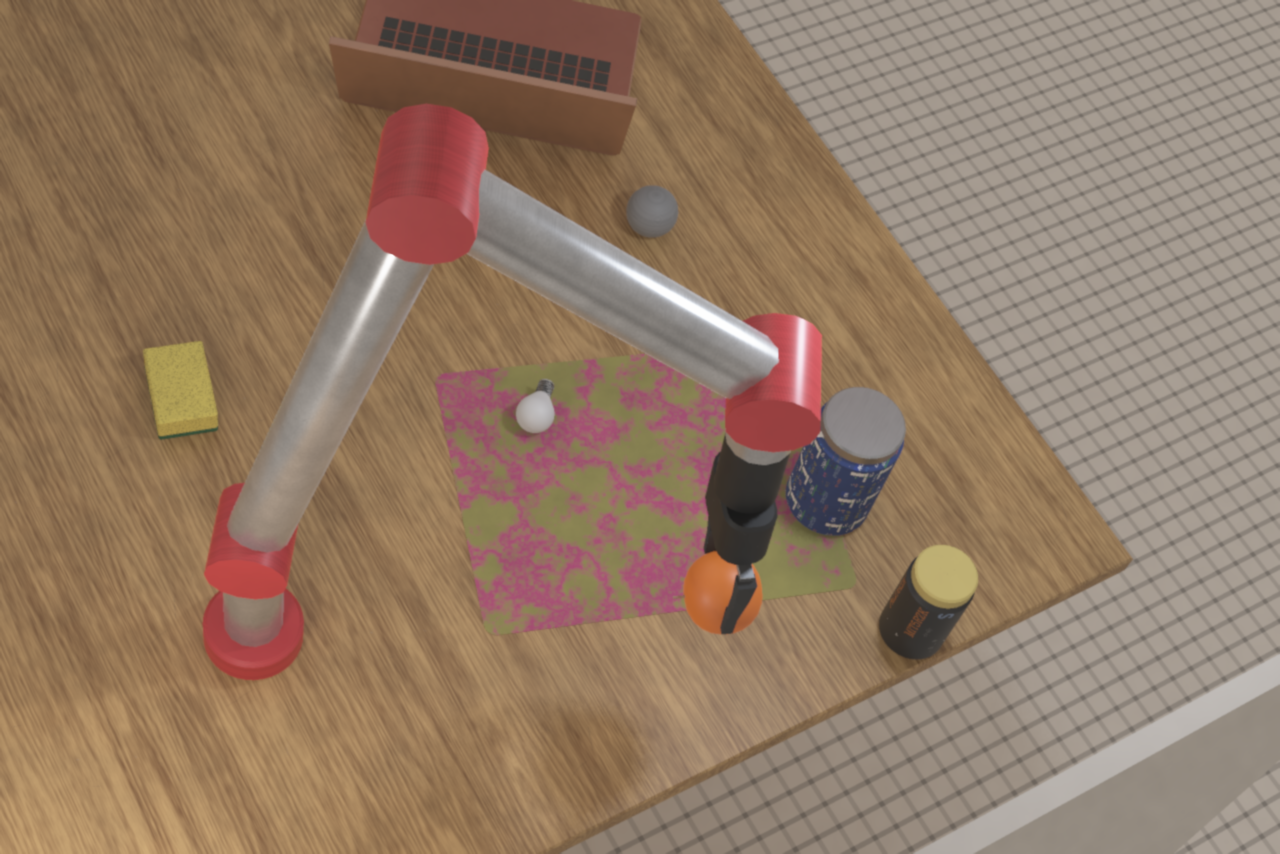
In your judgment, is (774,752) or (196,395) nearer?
(196,395)

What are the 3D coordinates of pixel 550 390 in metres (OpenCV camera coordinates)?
(-0.091, -0.037, 1.994)

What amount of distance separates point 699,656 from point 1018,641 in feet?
3.875

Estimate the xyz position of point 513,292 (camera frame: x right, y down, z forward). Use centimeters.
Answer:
(-13.4, -14.3, 208.1)

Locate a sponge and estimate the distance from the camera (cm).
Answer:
[180,390], 191.4 cm

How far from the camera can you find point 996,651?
2.933m

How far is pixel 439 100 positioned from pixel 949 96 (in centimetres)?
162.8

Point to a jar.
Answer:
[928,602]

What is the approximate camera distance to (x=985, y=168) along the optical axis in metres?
3.446

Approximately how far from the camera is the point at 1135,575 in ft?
9.992

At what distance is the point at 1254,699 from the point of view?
58.81 inches

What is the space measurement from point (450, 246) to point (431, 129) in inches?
2.93

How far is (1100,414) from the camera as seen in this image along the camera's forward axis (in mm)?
3201

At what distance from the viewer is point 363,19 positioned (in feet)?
7.331

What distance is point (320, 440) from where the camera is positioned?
147.5cm

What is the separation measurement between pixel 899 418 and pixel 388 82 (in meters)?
0.657

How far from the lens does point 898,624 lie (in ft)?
6.187

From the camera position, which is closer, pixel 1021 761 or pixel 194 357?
pixel 194 357

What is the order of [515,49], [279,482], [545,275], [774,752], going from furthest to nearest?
[774,752]
[515,49]
[279,482]
[545,275]
